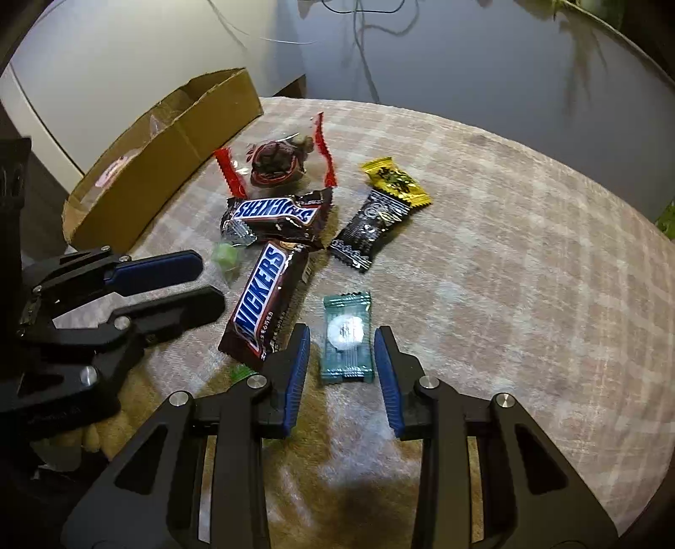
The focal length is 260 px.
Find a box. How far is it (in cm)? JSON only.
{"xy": [195, 119], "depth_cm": 19.1}
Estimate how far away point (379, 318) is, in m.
0.13
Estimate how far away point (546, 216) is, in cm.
14.0
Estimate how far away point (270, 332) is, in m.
0.12
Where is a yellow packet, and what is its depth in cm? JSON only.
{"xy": [385, 176], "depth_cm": 16.5}
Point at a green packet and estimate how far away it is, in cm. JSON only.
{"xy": [345, 355], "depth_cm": 11.9}
